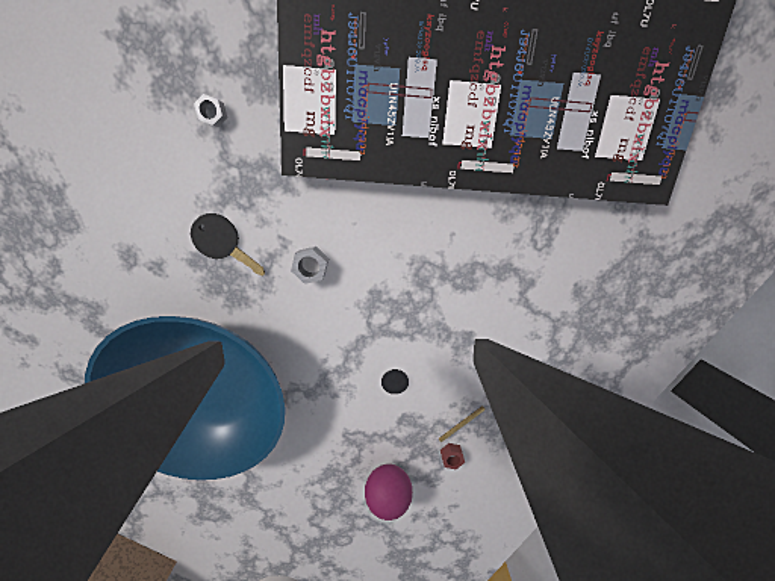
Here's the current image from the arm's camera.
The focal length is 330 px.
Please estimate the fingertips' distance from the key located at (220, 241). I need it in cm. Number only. 13.5
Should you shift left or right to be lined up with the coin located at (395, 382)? right
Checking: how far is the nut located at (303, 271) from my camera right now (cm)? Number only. 20.2
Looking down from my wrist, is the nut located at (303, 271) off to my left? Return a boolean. true
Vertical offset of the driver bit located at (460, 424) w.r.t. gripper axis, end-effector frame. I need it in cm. down by 11.6
